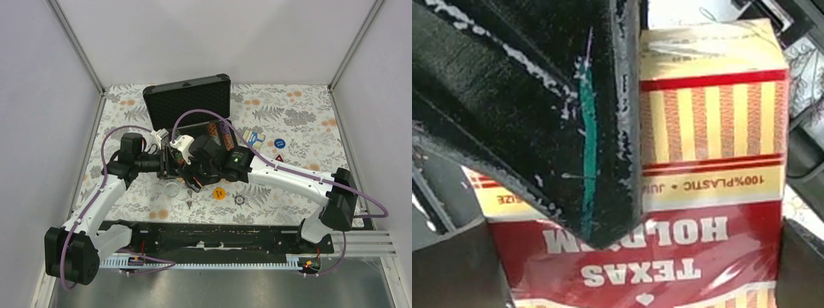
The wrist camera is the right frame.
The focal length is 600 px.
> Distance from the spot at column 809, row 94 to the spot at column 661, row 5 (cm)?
That's roughly 9.0 cm.
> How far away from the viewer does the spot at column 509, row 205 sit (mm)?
It's roughly 126 mm from the lens.
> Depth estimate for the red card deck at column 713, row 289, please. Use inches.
5.5 in.
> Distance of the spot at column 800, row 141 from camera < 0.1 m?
nope
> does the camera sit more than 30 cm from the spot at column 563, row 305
nope
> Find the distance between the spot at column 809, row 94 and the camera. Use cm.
30.7 cm.
